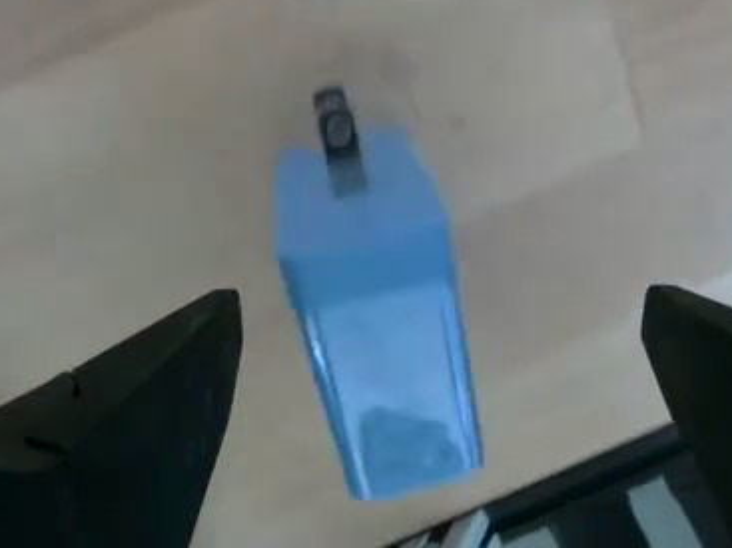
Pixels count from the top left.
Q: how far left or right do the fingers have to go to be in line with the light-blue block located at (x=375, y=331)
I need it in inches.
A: It's 0.4 inches to the left.
